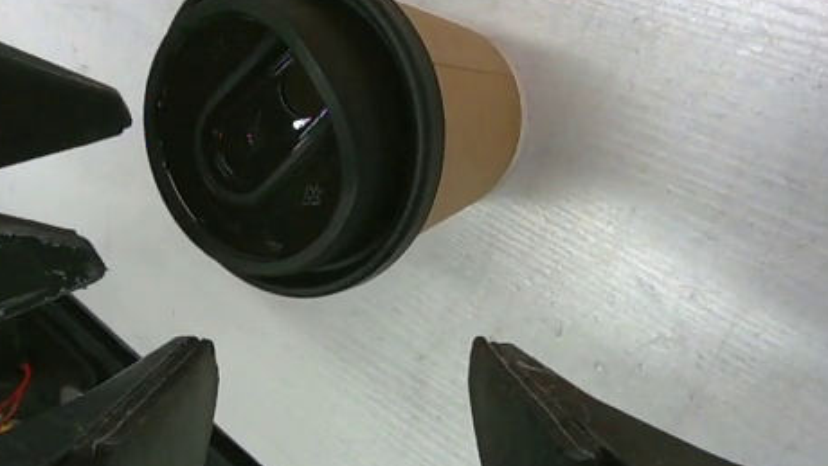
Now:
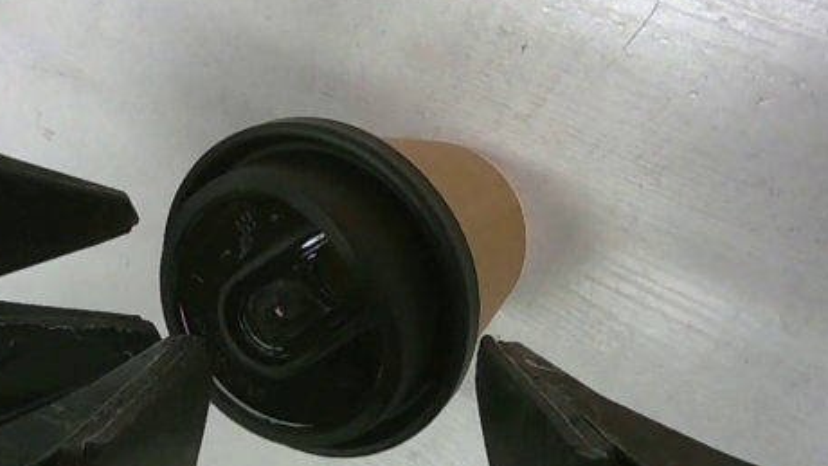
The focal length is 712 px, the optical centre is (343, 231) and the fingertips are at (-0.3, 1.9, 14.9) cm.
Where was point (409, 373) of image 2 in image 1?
[366, 201]
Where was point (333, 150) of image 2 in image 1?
out of view
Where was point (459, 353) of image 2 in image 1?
[416, 186]
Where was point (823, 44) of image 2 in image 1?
out of view
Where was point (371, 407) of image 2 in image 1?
[327, 230]
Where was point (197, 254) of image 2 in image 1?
[172, 88]
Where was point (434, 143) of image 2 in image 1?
[428, 14]
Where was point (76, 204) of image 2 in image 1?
[64, 97]
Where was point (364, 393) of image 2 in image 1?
[322, 217]
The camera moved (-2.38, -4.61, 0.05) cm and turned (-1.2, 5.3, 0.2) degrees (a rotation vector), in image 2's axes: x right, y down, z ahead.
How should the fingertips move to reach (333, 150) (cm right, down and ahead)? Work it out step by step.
Match in image 1: out of view, so can't triangulate
Depth by eye ≈ 16.5 cm
Right of the camera = (x − centre x) × depth / focal length = (333 − 343) × 16.5 / 712 = -0.2 cm
Down from the camera = (y − centre y) × depth / focal length = (150 − 231) × 16.5 / 712 = -1.9 cm
Offset = (right, down, depth) − fingertips = (-0.2, -1.9, 16.5) − (-0.3, 1.9, 14.9) = (0.1, -3.8, 1.6) cm
Is that point where the fingertips would close? no
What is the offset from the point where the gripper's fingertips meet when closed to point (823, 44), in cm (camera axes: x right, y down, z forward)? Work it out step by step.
Match in image 1: out of view, so can't triangulate
Depth by eye ≈ 19.0 cm
Right of the camera ≈ 13.0 cm
Down from the camera ≈ -5.1 cm
Offset = (right, down, depth) − fingertips = (13.0, -5.1, 19.0) − (-0.3, 1.9, 14.9) = (13.3, -7.0, 4.1) cm
Is that point where the fingertips would close? no
